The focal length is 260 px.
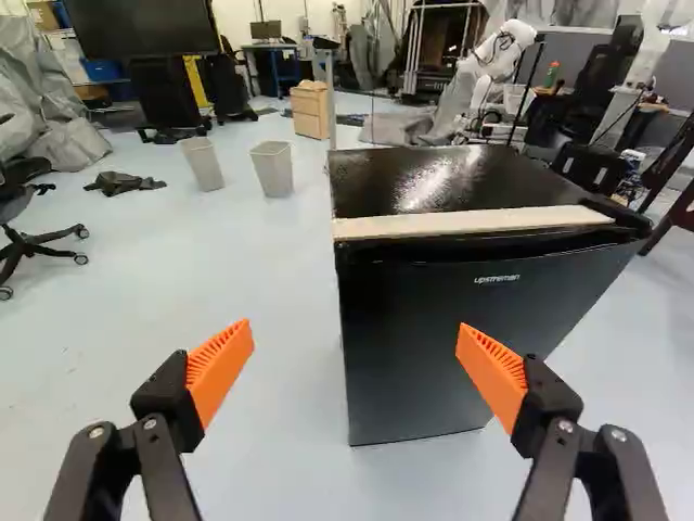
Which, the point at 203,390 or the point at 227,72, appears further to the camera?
the point at 227,72

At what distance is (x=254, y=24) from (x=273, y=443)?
758.8 centimetres

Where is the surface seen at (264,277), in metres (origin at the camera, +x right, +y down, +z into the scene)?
(-0.548, 0.032, 1.502)

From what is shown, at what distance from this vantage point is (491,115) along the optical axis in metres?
2.260

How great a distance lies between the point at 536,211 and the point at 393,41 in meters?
8.729

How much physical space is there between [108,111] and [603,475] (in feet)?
25.700

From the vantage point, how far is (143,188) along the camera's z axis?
2.447 meters

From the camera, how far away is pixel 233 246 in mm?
1733

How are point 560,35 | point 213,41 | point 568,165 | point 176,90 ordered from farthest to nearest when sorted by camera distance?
point 176,90 → point 213,41 → point 560,35 → point 568,165

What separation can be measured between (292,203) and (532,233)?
6.852 feet

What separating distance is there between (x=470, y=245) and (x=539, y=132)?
2.837m

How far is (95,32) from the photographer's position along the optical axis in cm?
260.3

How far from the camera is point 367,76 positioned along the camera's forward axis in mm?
7075

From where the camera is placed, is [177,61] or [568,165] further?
[177,61]

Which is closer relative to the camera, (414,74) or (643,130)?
(643,130)

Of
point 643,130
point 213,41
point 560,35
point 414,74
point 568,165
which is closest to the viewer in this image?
point 568,165

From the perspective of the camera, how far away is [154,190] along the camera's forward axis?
7.951ft

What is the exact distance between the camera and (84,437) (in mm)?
92

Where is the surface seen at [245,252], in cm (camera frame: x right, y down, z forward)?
(-73.7, -12.7, 168.7)

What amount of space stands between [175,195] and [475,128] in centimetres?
276.0

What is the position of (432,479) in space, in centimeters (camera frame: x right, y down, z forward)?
(22.9, 64.5, 79.7)

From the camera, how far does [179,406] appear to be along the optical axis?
10.9 centimetres

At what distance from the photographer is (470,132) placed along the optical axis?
7.423ft
